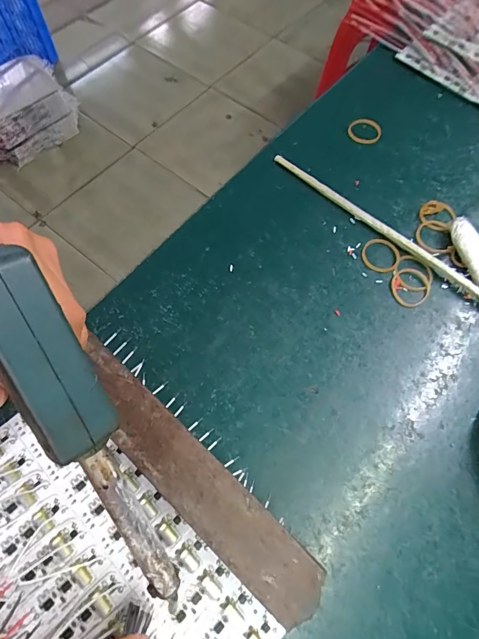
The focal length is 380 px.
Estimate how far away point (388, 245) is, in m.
0.295
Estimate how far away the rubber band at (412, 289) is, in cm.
28.7
